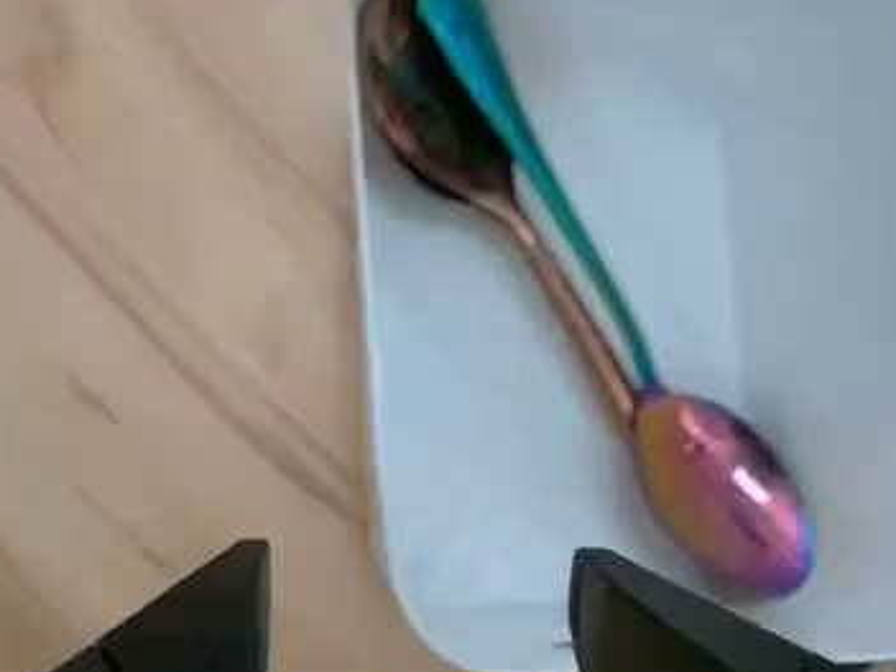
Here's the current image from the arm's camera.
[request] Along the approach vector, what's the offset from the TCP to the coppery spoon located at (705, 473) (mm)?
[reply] Still 120 millimetres.
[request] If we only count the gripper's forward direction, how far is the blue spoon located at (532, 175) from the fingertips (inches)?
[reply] About 6.8 inches, forward only.
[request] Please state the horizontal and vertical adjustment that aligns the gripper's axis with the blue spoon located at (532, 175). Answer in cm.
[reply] To line the gripper up with the blue spoon located at (532, 175) in its own frame, it should move 4.6 centimetres right and 4.2 centimetres up.
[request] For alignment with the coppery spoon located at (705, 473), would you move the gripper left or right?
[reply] Should be right.
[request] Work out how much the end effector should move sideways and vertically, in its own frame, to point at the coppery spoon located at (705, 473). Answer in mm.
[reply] Move the gripper 90 millimetres right and 36 millimetres down.
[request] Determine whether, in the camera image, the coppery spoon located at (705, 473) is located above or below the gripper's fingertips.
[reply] In the camera image, the coppery spoon located at (705, 473) is above the gripper's fingertips.
